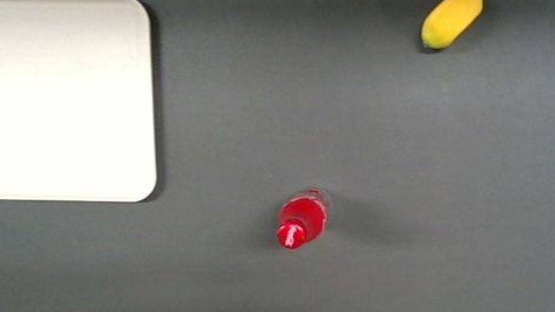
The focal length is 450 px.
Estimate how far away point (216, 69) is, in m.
0.589
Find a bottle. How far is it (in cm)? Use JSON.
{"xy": [304, 215], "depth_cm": 46.5}
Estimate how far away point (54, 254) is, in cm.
62.3
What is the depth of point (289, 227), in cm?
43.5
